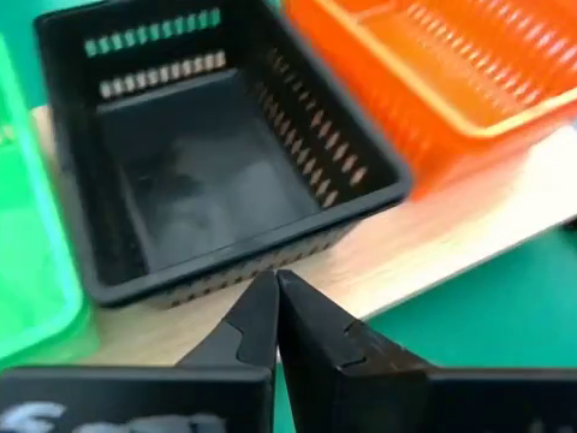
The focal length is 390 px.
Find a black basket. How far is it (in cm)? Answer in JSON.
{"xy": [230, 162], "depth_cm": 21.3}
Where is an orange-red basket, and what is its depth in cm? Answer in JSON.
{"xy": [470, 72], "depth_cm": 23.7}
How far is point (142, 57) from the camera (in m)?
0.216
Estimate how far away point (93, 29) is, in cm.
19.7
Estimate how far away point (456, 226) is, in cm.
18.9
